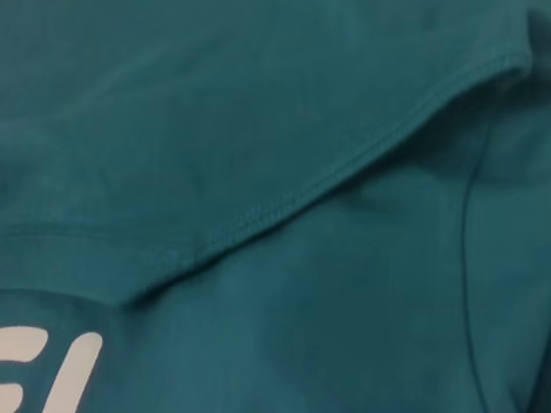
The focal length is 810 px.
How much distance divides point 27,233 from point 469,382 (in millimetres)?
183

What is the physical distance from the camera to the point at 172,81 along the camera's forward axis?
1.151 feet

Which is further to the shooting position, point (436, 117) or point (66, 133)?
point (66, 133)

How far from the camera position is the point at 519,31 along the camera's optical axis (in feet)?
0.918

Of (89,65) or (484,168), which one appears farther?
(89,65)

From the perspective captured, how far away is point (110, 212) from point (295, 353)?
103 mm

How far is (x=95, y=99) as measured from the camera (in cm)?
36.0

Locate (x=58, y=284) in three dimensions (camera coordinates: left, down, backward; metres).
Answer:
(0.079, 0.029, -0.305)

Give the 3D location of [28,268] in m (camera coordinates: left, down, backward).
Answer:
(0.092, 0.023, -0.315)

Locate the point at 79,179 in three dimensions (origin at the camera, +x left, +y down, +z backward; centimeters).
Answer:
(7.9, -1.1, -33.4)

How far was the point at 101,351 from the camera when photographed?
28.1 centimetres

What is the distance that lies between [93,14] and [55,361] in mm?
184

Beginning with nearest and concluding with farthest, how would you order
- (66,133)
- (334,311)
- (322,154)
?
(334,311) < (322,154) < (66,133)

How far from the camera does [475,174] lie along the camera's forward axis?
0.270 m

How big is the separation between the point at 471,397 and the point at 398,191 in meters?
0.078

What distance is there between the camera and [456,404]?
0.749 ft

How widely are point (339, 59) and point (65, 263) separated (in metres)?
0.132

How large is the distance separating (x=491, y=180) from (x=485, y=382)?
0.233 ft

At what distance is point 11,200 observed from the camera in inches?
13.38

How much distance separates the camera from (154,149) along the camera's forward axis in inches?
12.98

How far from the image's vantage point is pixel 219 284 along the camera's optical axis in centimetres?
28.0

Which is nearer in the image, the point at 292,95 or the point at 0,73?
the point at 292,95

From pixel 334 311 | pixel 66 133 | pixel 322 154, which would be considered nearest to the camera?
pixel 334 311
